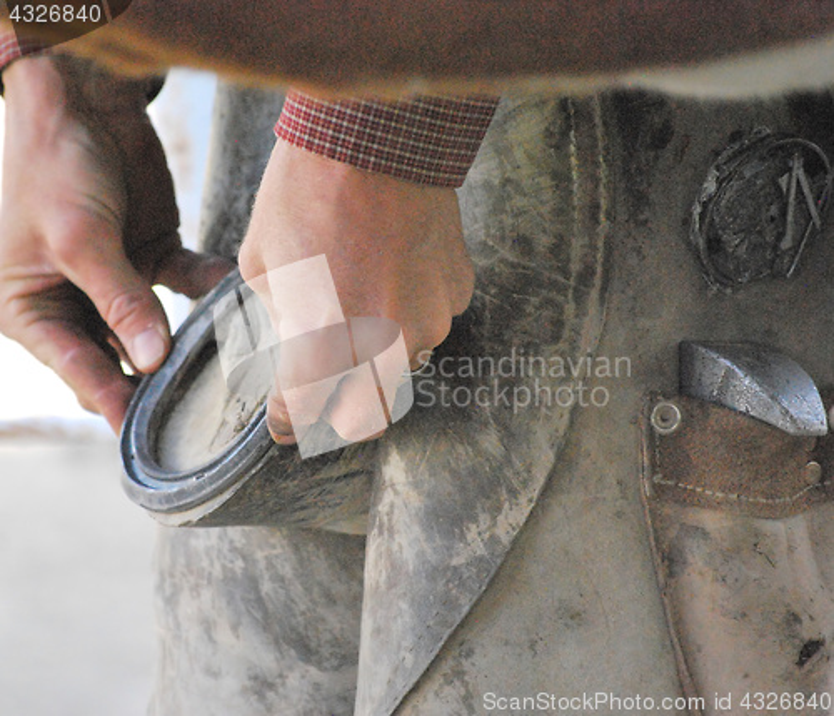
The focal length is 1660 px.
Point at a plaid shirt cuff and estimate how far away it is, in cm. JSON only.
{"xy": [392, 134], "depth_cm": 71.9}
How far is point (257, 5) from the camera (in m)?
0.613
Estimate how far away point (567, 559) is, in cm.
79.5
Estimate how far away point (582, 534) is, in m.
0.794
